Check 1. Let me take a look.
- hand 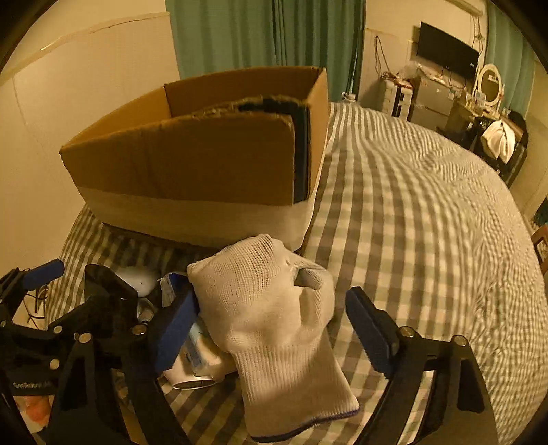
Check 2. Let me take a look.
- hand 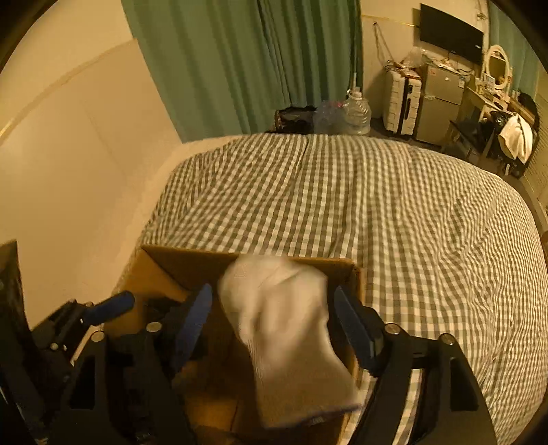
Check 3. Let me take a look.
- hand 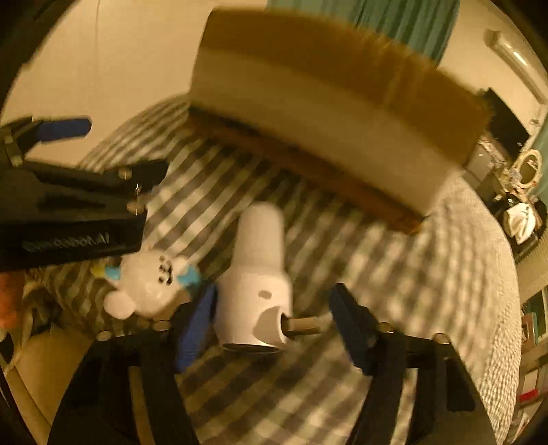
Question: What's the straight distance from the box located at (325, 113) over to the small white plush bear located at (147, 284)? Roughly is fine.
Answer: about 14 centimeters

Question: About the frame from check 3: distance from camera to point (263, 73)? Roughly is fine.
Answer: about 11 centimeters

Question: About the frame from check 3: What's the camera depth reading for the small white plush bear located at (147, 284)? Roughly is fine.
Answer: about 10 centimeters

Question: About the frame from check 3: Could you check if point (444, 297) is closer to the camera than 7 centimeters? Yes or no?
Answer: no

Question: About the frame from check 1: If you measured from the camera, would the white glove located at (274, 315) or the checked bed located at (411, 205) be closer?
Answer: the white glove

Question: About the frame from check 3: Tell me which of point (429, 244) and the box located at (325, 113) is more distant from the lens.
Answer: point (429, 244)

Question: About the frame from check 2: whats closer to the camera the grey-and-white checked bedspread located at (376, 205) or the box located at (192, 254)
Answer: the box

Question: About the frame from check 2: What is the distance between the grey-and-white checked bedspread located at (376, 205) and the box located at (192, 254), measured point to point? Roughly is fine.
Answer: about 33 centimeters

